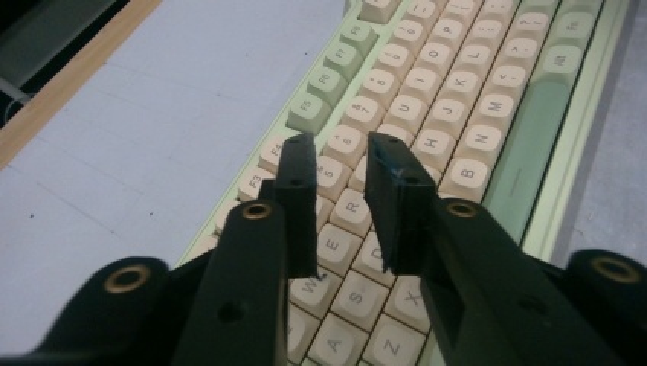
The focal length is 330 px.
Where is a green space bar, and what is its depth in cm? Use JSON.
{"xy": [515, 183], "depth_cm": 13.3}
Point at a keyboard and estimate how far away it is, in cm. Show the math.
Location: (470, 77)
Endpoints: (304, 80), (553, 242)
Span in the image = √((553 − 304)² + (242 − 80)²) = 297 px
Physical span ≈ 13.5 cm
Depth = focal length × physical span / span in the image = 330 × 13.5 / 297 = 15.0 cm
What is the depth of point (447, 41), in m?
0.176
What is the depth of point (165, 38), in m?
0.306
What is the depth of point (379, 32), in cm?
19.4
